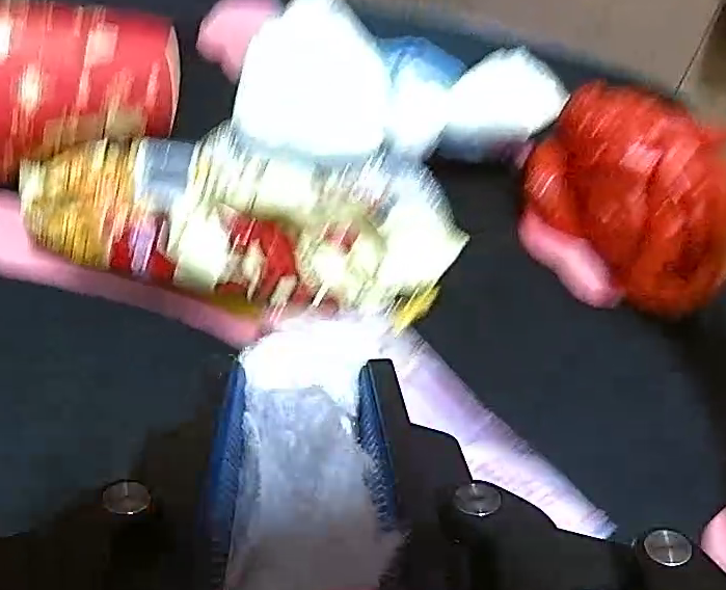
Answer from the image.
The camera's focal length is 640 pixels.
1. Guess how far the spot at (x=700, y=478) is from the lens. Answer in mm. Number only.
223
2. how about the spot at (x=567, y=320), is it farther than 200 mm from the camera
Yes.
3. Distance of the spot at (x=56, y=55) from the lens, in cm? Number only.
19.7
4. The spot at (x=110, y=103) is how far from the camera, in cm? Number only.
21.4
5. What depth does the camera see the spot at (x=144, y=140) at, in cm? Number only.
23.3
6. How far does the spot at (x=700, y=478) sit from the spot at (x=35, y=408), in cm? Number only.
24.3
